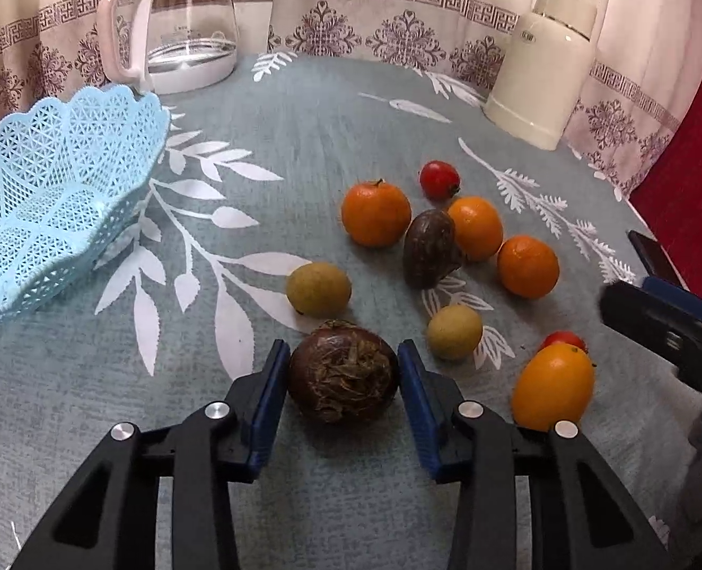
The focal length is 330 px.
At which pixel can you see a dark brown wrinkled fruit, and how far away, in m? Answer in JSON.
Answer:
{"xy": [342, 379], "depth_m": 0.106}

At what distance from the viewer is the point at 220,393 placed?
120mm

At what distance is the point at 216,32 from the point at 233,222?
0.34 metres

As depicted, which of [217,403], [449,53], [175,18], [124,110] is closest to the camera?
[217,403]

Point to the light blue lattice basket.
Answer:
(27, 207)

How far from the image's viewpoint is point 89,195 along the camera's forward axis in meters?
0.17

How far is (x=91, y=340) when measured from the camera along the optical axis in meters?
0.12

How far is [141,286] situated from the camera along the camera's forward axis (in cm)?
14.2

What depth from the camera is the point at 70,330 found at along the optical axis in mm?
117

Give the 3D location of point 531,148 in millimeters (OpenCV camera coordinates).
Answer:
(238, -175, 354)

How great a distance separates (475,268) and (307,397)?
13.4 centimetres

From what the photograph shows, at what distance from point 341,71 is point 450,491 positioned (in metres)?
0.47

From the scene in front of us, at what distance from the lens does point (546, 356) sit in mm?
122

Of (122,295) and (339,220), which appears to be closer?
(122,295)

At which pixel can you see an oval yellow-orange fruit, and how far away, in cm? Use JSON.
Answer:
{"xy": [552, 384], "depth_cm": 11.2}

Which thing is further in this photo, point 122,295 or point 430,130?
point 430,130

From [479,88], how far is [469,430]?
0.59 m

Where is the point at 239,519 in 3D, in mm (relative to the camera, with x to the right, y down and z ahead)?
(-38, 84, 89)

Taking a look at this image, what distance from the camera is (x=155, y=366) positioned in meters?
0.12

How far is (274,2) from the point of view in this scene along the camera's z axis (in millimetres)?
366

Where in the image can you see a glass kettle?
(186,27)
